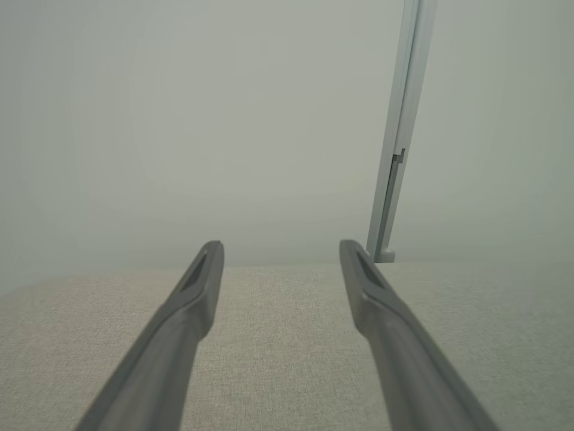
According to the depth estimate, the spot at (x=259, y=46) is 58.2 centimeters from the camera.
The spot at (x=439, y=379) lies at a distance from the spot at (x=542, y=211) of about 98.2 centimeters.
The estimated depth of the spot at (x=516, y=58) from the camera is 64.2 centimeters.
